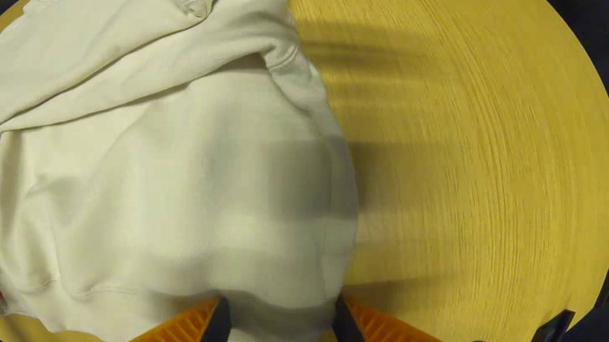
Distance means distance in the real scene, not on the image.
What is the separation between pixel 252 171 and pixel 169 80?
0.08 m

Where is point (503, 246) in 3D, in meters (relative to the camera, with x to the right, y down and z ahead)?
(0.141, 0.058, 0.141)

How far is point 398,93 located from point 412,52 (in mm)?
41

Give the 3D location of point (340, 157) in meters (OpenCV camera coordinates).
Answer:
(0.019, -0.008, 0.139)

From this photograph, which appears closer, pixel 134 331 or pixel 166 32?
pixel 134 331

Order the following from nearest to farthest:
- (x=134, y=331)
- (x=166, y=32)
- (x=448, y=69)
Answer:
(x=134, y=331), (x=166, y=32), (x=448, y=69)

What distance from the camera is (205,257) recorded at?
0.12m

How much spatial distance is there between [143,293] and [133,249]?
0.03 m

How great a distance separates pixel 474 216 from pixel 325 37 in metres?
0.16

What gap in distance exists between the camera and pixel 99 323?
10.4cm

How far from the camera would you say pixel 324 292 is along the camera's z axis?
0.13 meters

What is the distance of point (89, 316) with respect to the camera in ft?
0.34

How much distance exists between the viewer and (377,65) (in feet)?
0.50

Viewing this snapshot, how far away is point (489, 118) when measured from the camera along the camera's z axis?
151mm

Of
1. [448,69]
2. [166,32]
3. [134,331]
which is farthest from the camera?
[448,69]

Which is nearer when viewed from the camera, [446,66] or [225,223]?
[225,223]

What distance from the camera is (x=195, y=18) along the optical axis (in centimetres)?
13.5

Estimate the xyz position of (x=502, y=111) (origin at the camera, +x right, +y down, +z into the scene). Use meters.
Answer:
(0.148, -0.051, 0.153)

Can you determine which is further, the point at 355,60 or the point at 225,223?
the point at 355,60

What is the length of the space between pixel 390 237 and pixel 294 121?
8.8cm

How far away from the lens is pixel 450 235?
140mm

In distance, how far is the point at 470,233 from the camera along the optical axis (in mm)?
141
